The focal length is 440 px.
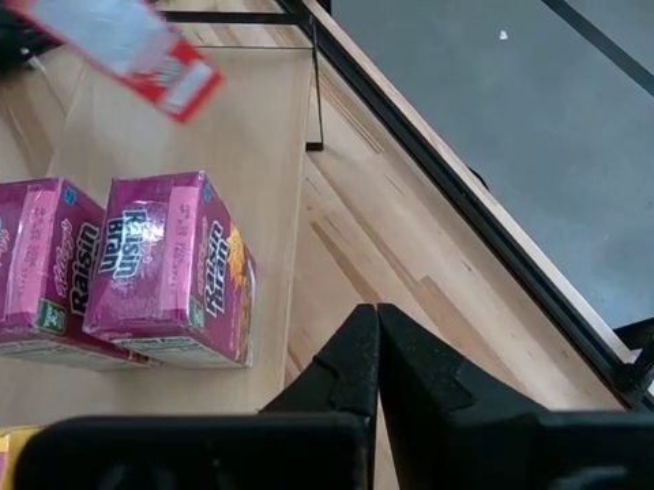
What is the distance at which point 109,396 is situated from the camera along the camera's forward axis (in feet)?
0.922

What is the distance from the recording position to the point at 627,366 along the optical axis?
1.284 ft

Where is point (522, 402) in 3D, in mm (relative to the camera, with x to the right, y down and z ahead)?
(27, 22, 61)

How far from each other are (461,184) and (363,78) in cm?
18.5

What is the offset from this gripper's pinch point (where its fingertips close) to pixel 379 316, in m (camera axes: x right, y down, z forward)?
(-0.002, -0.003, -0.013)

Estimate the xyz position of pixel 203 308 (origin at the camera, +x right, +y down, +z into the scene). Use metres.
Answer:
(-0.054, 0.028, 0.196)

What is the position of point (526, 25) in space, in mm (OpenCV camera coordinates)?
(784, -863, 1705)

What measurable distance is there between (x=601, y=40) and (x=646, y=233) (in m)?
0.817

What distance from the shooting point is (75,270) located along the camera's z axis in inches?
8.07

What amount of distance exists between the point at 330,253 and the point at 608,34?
183.6cm

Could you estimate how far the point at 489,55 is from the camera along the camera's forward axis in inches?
65.04

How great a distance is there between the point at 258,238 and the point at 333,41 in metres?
0.360

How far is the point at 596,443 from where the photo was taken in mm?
34

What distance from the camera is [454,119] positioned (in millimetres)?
1544

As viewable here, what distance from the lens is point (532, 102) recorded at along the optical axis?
156.2 cm

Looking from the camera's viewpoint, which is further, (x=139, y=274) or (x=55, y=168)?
(x=55, y=168)

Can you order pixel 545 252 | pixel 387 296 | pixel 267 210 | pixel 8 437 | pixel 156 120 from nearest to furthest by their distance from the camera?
1. pixel 8 437
2. pixel 267 210
3. pixel 156 120
4. pixel 387 296
5. pixel 545 252

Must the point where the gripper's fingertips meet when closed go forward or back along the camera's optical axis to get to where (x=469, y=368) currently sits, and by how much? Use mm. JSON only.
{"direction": "back", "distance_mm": 38}

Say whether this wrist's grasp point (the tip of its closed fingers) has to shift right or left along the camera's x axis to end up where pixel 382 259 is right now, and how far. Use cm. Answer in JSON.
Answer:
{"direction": "right", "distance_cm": 4.5}

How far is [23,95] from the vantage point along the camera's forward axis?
0.561 m

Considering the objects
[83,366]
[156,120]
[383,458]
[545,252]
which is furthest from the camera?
[545,252]

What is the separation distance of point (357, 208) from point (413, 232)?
6.5cm

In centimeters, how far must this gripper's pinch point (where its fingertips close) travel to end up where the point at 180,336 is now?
10.7

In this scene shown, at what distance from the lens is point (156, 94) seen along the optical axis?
0.267 m

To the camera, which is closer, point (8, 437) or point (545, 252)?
point (8, 437)

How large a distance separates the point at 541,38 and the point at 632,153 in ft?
1.865

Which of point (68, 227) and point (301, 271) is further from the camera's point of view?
point (301, 271)
